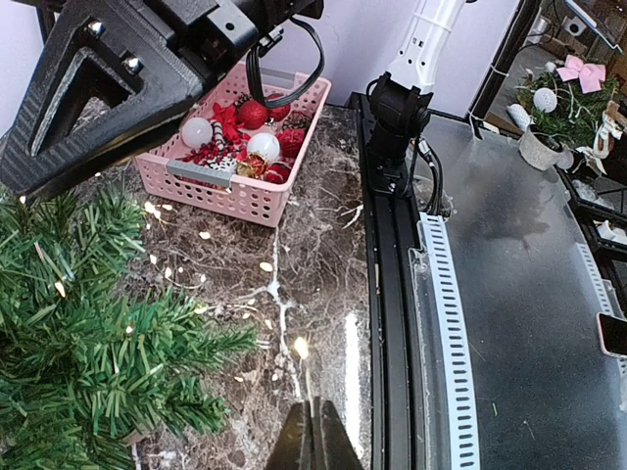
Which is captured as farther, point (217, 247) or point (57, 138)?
point (217, 247)

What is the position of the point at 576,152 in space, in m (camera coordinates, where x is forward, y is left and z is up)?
(0.593, -0.636, 0.198)

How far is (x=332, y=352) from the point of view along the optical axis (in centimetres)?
34.0

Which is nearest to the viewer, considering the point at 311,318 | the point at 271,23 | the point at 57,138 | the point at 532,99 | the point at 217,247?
the point at 57,138

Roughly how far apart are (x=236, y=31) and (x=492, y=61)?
27.87 inches

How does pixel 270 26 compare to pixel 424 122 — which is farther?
pixel 424 122

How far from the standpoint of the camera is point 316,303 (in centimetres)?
37.3

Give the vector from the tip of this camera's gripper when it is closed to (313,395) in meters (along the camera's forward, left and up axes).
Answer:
(0.216, -0.005, -0.103)

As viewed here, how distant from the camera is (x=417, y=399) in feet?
1.033

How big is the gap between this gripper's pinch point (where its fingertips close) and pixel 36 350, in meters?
0.118

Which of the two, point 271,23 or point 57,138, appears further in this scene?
point 271,23

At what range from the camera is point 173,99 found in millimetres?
98

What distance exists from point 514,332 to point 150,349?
43.4 cm

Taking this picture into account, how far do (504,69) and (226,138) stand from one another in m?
0.585

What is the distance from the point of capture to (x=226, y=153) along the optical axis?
1.581 feet

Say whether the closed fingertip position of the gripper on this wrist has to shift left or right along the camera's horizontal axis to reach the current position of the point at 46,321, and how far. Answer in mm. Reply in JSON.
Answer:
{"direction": "left", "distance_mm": 119}

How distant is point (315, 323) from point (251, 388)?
0.325 ft

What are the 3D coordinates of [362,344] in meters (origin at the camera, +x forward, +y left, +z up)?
(0.349, -0.062, -0.117)

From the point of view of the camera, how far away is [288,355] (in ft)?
1.084

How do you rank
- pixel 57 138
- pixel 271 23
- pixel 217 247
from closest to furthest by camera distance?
pixel 57 138
pixel 271 23
pixel 217 247

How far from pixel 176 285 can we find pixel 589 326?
2.026 ft

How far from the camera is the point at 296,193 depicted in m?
0.470

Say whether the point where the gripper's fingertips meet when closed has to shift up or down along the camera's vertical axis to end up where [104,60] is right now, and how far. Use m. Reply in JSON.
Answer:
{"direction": "up", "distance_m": 0.117}

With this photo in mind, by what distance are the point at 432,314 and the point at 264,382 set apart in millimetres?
213

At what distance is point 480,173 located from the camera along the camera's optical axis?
57.8 centimetres

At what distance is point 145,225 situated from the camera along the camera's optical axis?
39.8cm

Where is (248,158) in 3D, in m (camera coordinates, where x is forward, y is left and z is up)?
(0.455, 0.079, 0.109)
